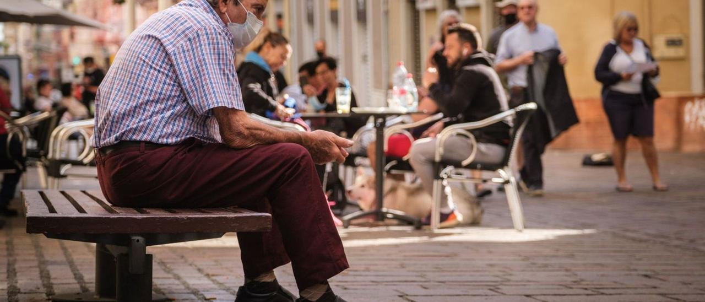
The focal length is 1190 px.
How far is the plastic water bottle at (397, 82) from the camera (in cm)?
985.9
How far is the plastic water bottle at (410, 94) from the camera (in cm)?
990.6
